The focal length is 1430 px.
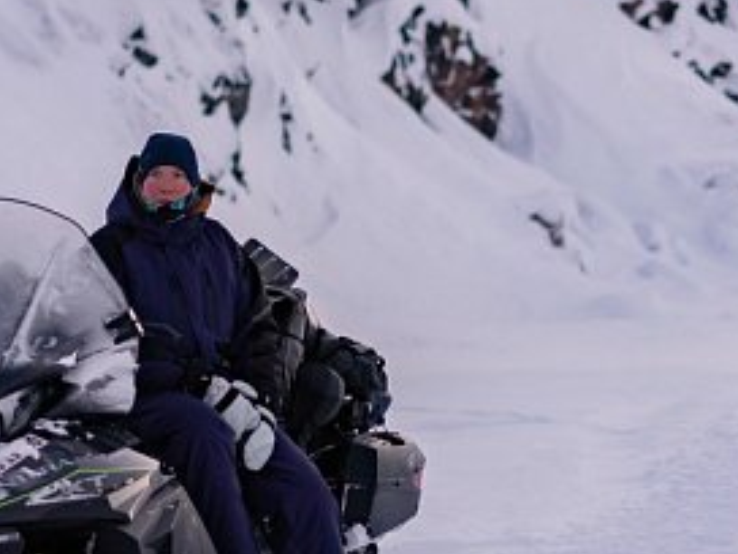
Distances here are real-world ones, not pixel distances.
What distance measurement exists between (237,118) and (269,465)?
68.6 feet

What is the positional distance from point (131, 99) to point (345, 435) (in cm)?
1791

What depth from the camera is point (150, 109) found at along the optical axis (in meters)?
22.9

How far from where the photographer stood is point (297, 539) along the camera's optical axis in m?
4.54

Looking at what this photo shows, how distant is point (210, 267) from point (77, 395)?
34.0 inches

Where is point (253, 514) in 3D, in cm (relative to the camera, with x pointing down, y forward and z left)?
(76, 458, 37)

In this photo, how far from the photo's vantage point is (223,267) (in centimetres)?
489

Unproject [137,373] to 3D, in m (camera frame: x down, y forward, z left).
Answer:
(0.30, 4.47, 0.72)

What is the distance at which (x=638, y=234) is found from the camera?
3151 cm

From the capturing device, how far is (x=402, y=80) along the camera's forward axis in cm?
3181

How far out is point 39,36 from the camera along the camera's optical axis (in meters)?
22.0

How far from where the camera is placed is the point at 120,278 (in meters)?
4.67

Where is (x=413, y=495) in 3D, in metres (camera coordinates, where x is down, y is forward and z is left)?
(0.89, 5.86, -0.18)

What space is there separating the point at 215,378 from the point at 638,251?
26625 mm

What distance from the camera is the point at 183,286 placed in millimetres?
4726

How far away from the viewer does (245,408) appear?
14.7 ft
